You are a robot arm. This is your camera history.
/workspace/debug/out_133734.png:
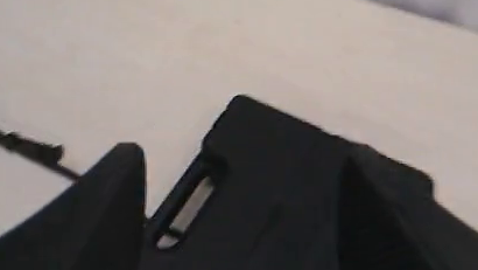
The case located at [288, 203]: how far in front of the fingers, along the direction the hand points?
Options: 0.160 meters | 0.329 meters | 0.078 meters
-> 0.329 meters
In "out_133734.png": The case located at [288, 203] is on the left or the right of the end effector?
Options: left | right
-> right
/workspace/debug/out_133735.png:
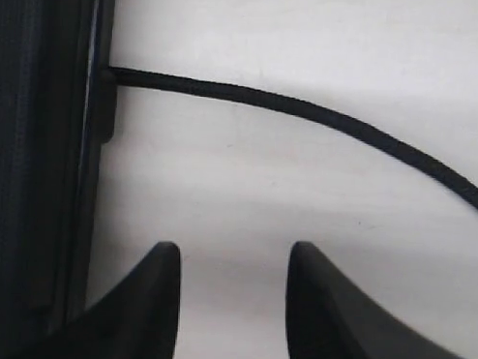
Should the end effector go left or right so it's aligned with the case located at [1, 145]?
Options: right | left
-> left
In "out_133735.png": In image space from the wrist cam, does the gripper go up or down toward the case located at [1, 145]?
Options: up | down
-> up
